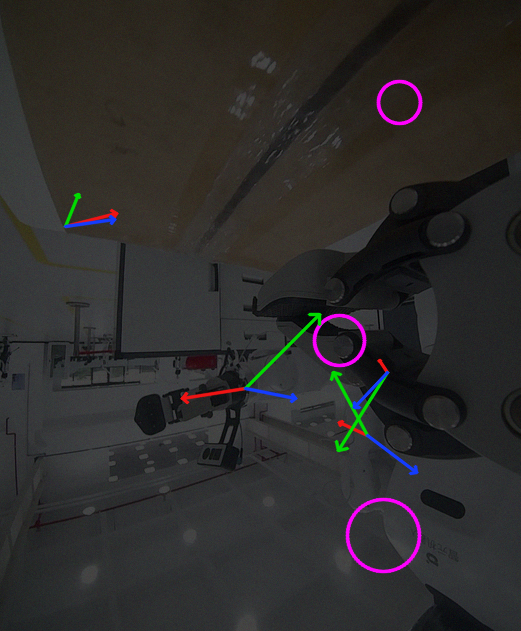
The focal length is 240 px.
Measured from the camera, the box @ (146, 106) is eleven centimetres away.
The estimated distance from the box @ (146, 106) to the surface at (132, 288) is eighty-two centimetres.
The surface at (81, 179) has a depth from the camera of sixteen centimetres.
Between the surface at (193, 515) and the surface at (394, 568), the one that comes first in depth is the surface at (394, 568).
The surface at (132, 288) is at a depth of eighty-four centimetres.
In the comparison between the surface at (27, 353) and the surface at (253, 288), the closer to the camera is the surface at (253, 288).
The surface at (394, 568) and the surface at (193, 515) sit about three hundred thirty-seven centimetres from each other.
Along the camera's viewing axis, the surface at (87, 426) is four hundred seventy-one centimetres out.
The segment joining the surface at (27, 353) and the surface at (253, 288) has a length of five hundred forty-one centimetres.
